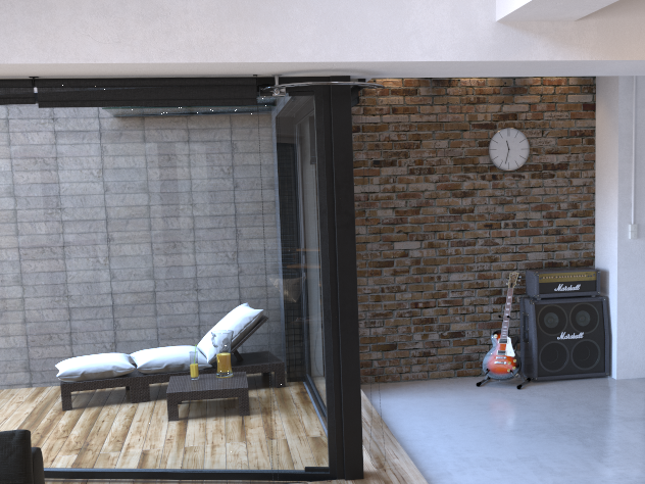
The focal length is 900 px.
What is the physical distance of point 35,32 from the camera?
12.7 feet

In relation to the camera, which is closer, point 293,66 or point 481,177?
point 293,66

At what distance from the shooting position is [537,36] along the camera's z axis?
4089mm

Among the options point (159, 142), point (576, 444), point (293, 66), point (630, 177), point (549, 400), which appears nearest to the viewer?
point (293, 66)

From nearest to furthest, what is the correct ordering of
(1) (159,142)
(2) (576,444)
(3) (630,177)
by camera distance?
(1) (159,142) → (2) (576,444) → (3) (630,177)

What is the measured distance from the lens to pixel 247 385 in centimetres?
474

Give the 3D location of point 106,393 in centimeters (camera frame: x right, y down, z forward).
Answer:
(-115, 81, 489)

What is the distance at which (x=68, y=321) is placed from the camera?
16.1 ft

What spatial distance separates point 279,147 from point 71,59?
1136mm

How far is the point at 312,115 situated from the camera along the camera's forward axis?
4.58 meters

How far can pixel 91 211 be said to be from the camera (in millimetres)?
4828

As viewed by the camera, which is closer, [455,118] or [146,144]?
[146,144]

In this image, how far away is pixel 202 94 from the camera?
4.40 m

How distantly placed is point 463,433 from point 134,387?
2.40 m

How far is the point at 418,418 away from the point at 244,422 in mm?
2161

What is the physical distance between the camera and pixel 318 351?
15.3ft

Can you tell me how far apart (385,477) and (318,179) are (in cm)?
170

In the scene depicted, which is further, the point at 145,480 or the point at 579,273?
the point at 579,273

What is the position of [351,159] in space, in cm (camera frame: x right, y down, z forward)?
(15, -40, 453)

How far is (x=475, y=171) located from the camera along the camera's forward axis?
7769mm

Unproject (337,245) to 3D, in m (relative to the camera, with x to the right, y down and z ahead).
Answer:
(0.08, 0.02, 4.55)

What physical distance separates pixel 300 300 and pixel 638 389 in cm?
377

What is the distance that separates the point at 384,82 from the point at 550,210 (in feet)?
6.00
